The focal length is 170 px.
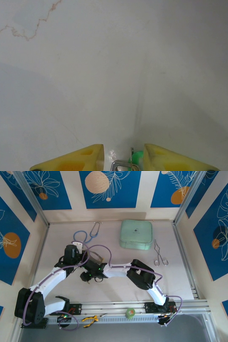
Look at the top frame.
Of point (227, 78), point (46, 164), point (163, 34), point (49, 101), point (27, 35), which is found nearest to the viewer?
point (46, 164)

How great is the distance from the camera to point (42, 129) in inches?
5.91

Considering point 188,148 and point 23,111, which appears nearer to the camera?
point 188,148

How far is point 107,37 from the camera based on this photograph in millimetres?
139

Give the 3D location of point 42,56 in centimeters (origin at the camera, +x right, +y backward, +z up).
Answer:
(-6.9, -16.5, 2.8)

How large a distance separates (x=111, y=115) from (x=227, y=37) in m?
0.095

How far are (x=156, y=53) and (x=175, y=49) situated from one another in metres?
0.013

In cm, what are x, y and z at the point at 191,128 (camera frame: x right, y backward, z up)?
(4.9, -10.2, -2.7)

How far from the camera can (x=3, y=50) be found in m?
0.192

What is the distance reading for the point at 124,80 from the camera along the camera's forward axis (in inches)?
4.97

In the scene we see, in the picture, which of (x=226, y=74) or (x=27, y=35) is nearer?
(x=226, y=74)

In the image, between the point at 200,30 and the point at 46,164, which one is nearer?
the point at 46,164

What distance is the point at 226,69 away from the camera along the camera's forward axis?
0.328 ft

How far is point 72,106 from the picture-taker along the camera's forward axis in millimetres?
141

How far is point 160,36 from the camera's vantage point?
12.1cm

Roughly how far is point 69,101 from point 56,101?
0.047ft

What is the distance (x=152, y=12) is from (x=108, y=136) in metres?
0.100

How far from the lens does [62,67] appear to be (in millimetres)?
153

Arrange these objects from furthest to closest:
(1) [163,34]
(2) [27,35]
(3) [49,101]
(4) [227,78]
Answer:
(2) [27,35]
(3) [49,101]
(1) [163,34]
(4) [227,78]

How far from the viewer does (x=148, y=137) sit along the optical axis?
11.2cm

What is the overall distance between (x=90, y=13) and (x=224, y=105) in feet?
0.423

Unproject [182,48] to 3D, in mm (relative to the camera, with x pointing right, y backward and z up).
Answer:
(48, -113, 26)

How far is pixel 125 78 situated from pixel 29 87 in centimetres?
10.0
